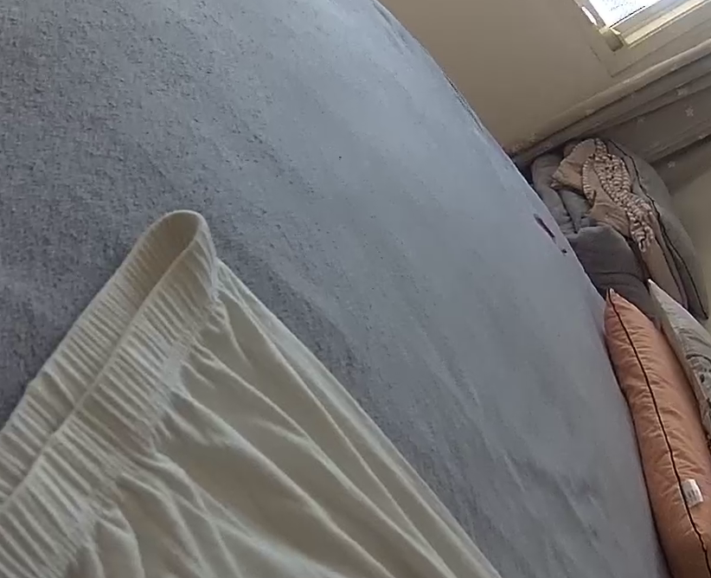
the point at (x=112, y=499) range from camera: 17.3cm
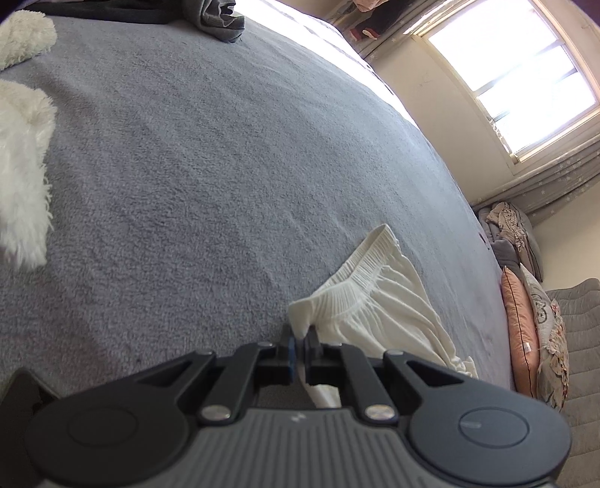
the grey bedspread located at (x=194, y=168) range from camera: 19.6cm
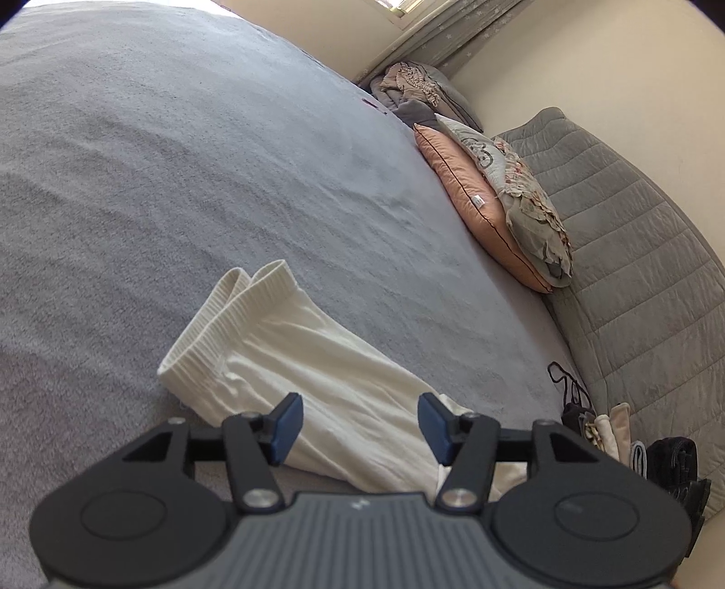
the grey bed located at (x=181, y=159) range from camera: 25.9cm
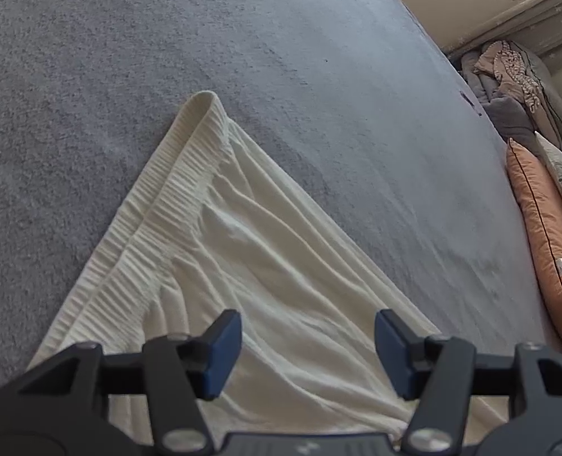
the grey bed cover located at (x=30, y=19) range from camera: 20.0cm
